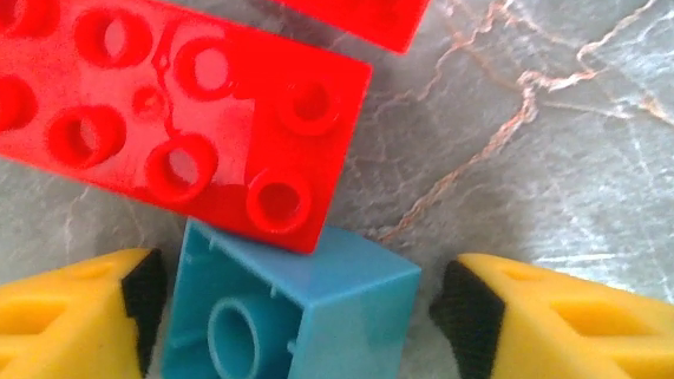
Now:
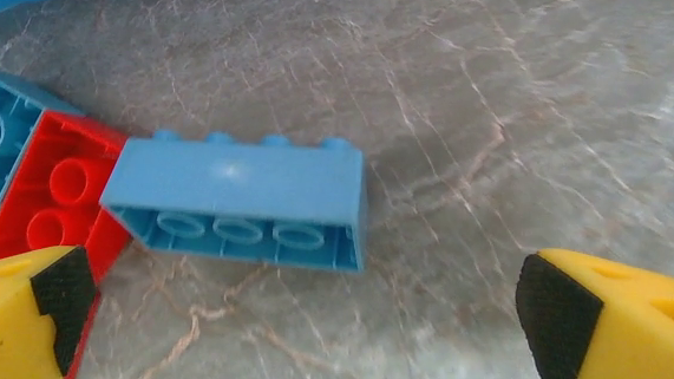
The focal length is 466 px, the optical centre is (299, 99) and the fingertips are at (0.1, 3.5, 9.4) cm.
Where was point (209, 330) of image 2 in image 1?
[552, 106]
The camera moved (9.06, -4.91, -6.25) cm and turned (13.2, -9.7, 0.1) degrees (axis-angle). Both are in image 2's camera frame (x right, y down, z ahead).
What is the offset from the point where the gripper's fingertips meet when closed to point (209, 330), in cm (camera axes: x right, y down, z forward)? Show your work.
In image 1: (552, 106)
Lens distortion: small
With the camera's turn undone = (552, 106) rotated by (-13.2, 9.7, -0.1) degrees = (677, 223)
Shift in x = 677 - 209 = 468 px
Pixels from centre = 677 - 299 = 378 px
Depth = (focal length × move right - pixels from centre × move ahead) / shift = (466 × 9.06 - 378 × (-6.25)) / 468 = (4221.96 - (-2362.5)) / 468 = 6584.46 / 468 = 14.1 cm
Right of the camera = (x - centre x) × depth / focal length = (209 - 299) × 14.1 / 466 = -2.7 cm
Down from the camera = (y - centre y) × depth / focal length = (330 - 99) × 14.1 / 466 = 7.0 cm
From the fingertips = (right, down, depth) - fingertips = (-2.7, 7.0, 14.1) - (0.1, 3.5, 9.4) = (-2.8, 3.5, 4.7) cm
Between the fingers? no
